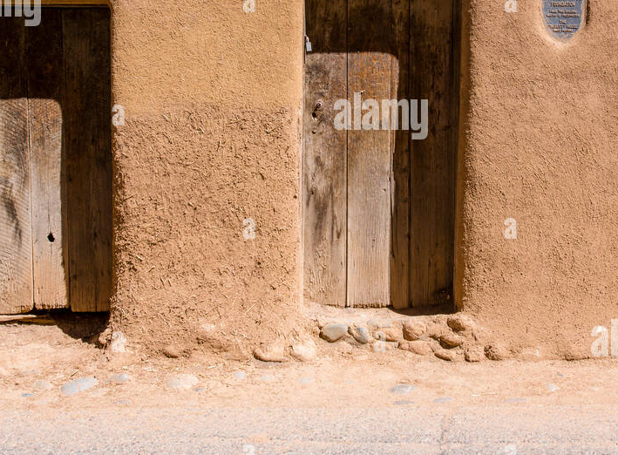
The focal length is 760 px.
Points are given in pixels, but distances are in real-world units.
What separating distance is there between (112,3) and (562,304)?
319 cm

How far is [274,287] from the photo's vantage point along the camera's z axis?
180 inches

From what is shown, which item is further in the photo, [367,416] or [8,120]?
[8,120]

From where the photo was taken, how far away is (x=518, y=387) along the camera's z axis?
166 inches

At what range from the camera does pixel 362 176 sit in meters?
4.75

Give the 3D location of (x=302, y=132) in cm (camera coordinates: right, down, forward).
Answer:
(-4, -59, 468)

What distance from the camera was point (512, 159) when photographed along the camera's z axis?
439cm

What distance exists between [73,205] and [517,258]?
9.01ft

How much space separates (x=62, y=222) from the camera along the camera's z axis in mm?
4892

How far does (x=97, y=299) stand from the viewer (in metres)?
4.97

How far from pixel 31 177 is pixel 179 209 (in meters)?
1.00

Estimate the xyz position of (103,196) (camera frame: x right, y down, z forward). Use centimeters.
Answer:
(-127, -20, 486)

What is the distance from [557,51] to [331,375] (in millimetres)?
2312

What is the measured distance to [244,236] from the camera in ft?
14.9

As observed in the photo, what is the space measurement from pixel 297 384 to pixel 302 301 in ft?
1.75

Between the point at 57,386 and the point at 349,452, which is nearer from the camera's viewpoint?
the point at 349,452

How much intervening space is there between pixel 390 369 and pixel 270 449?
1243mm

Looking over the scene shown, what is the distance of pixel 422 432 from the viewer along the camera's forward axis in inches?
141

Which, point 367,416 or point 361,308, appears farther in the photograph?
point 361,308

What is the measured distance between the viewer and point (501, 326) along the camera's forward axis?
14.8ft

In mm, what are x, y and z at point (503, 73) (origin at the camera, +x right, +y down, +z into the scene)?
(1151, -909, 4344)
